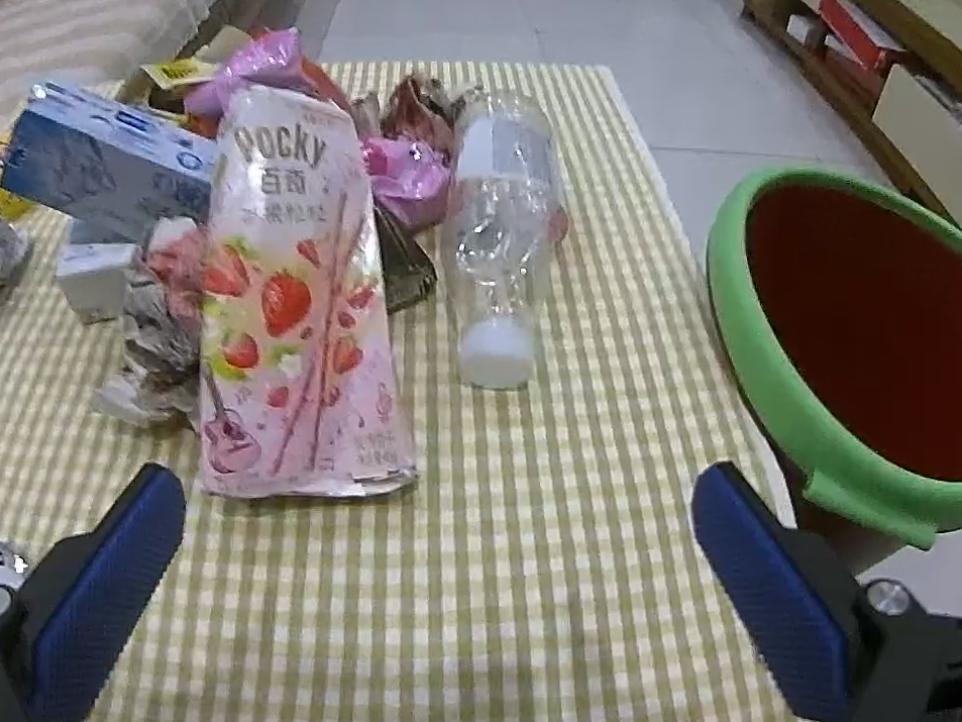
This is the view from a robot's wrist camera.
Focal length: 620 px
Input: How much is the width of the pink plastic bag at 299,376? A rough figure will do. Tell me briefly.
Output: Probably around 7 cm.
Input: How far does the pink plastic bag at 299,376 lie from the point of view of this shot? A rough figure will do. Answer in a sentence.
Output: That's 23 cm.
